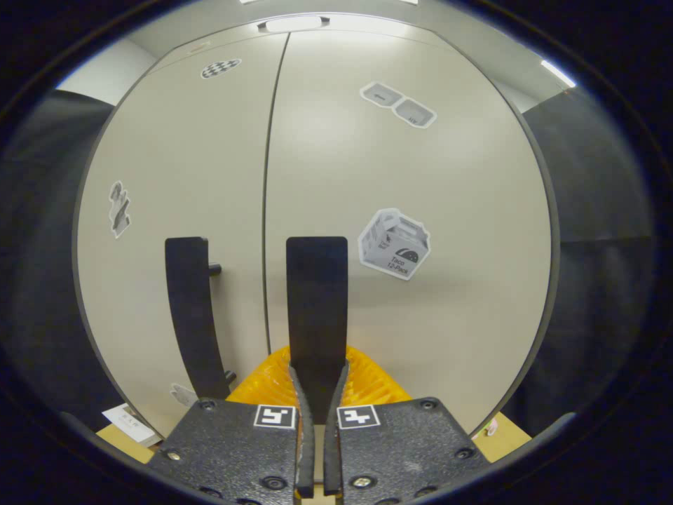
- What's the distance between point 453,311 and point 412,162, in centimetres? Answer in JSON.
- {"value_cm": 12.4}
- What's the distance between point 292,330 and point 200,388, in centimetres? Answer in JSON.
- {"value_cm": 9.2}
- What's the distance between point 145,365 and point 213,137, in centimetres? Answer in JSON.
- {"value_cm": 25.7}
